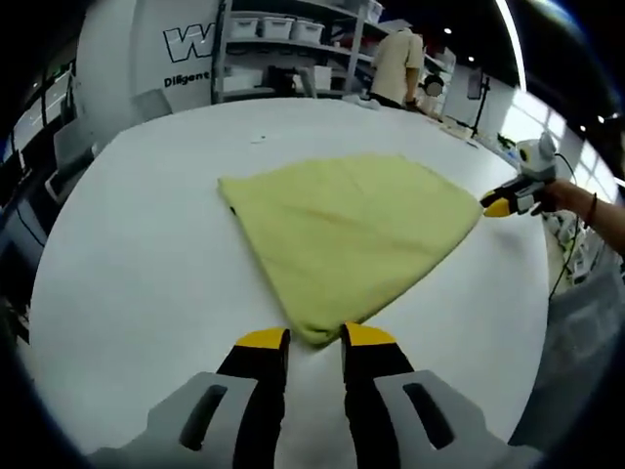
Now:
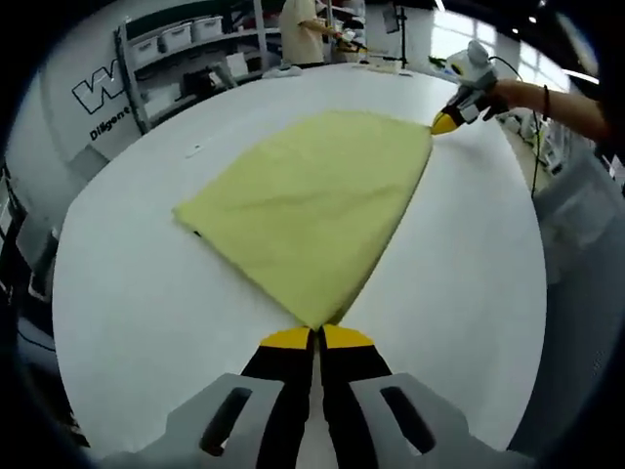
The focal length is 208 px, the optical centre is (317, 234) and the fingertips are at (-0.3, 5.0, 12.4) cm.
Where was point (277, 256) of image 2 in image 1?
[300, 263]
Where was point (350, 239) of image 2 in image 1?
[374, 277]
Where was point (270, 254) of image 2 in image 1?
[294, 259]
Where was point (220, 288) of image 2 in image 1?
[234, 270]
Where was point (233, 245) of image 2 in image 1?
[263, 236]
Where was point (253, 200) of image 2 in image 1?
[299, 206]
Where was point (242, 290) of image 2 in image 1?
[256, 282]
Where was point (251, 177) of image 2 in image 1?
[304, 185]
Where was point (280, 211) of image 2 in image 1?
[321, 227]
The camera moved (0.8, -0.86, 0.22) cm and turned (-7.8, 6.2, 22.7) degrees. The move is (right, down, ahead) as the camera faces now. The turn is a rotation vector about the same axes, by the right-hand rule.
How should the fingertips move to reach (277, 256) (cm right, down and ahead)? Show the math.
Match in image 1: (300, 263)
Lens distortion: small
Corrected for the turn = (300, 263) rotated by (7.8, -6.2, -22.7) degrees = (285, 244)
Parallax in y = 244 - 256 = -12 px
Pixels from centre = 244 - 234 = 10 px
Depth = (focal length * move down - pixels from centre * move ahead) / parallax = (208 * (-0.86) - 10 * 0.22) / (-12) = (-178.88 - 2.2) / (-12) = -181.08 / (-12) = 15.1 cm
Right of the camera = (x - centre x) * depth / focal length = (277 - 317) * 15.1 / 208 = -2.9 cm
Down from the camera = (y - centre y) * depth / focal length = (256 - 234) * 15.1 / 208 = 1.6 cm
From the fingertips = (right, down, depth) - fingertips = (-2.9, 1.6, 15.1) - (-0.3, 5.0, 12.4) = (-2.6, -3.4, 2.7) cm
Would closing now pinch that exact spot? no
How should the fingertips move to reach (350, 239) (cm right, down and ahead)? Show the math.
Match in image 1: (374, 277)
Lens distortion: small
Corrected for the turn = (374, 277) rotated by (7.8, -6.2, -22.7) degrees = (357, 228)
Parallax in y = 228 - 239 = -11 px
Pixels from centre = 228 - 234 = -6 px
Depth = (focal length * move down - pixels from centre * move ahead) / parallax = (208 * (-0.86) - (-6) * 0.22) / (-11) = (-178.88 - (-1.32)) / (-11) = -177.56 / (-11) = 16.1 cm
Right of the camera = (x - centre x) * depth / focal length = (350 - 317) * 16.1 / 208 = 2.6 cm
Down from the camera = (y - centre y) * depth / focal length = (239 - 234) * 16.1 / 208 = 0.4 cm
From the fingertips = (right, down, depth) - fingertips = (2.6, 0.4, 16.1) - (-0.3, 5.0, 12.4) = (2.9, -4.6, 3.7) cm
Would closing now pinch that exact spot? no
